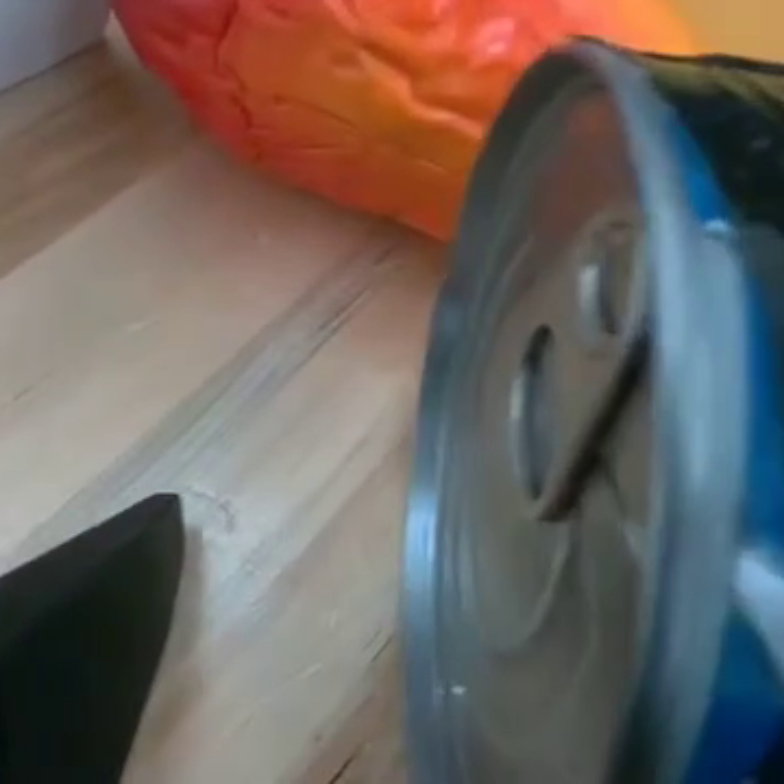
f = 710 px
The depth of the can seen at 721,523 is 4.1 cm.
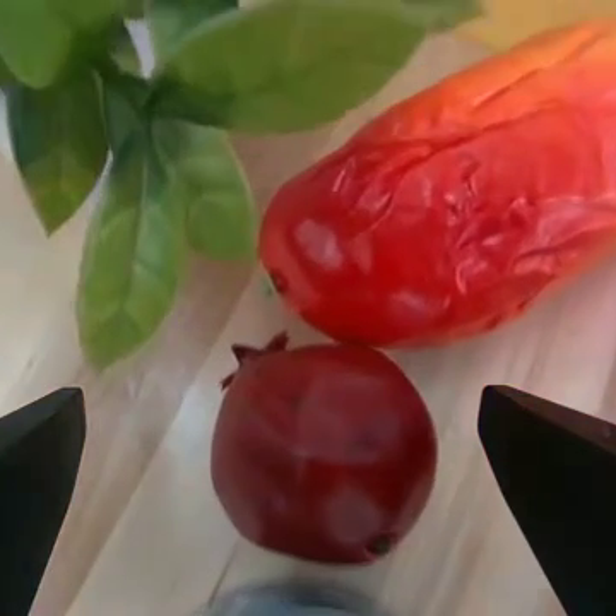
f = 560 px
The depth of the small dark red fruit seen at 325,444 is 10.4 cm.
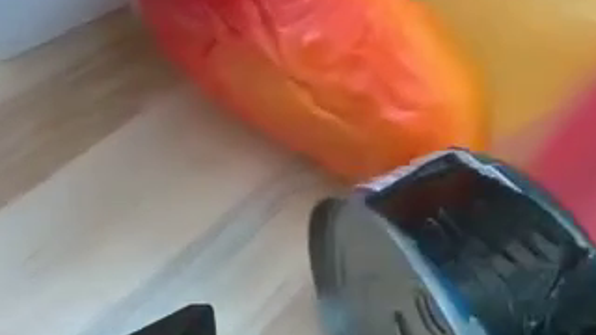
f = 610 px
The depth of the can seen at 481,326 is 9.6 cm.
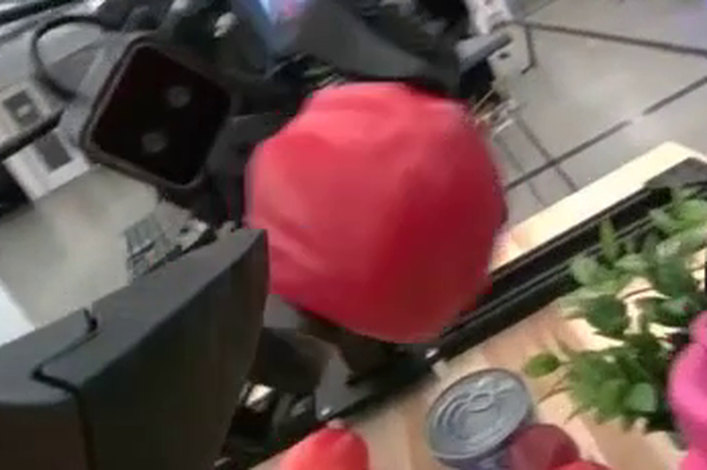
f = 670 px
The depth of the can seen at 483,407 is 49.4 cm.
